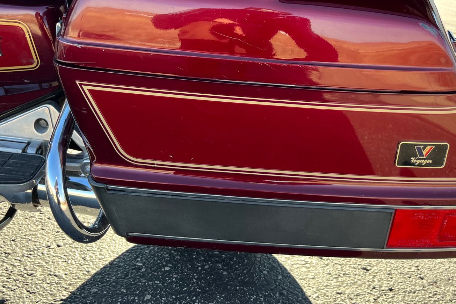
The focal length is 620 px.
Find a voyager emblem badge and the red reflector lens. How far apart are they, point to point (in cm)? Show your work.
Voyager emblem badge: pixel (421, 154), depth ≈ 83.5 cm
Red reflector lens: pixel (435, 228), depth ≈ 86.7 cm
Gap in the image plane ≈ 10.8 cm
Depth gap = 86.7 - 83.5 = 3.2 cm
Distance = √(gap in the image plane² + depth gap²) = √(10.8² + 3.2²) = 11.3 cm
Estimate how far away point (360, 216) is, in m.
0.853
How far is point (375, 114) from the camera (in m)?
0.817
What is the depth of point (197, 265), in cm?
125.2
